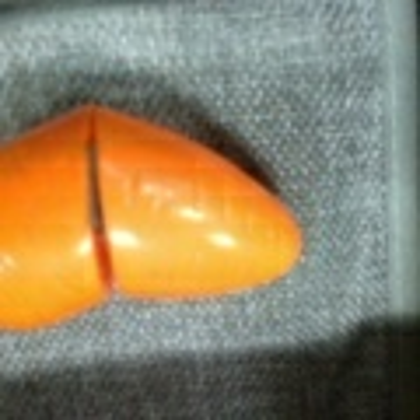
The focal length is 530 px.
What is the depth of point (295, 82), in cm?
11.4
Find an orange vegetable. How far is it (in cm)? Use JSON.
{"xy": [61, 180], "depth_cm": 8.6}
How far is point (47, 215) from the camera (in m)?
0.086
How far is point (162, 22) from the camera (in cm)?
10.7
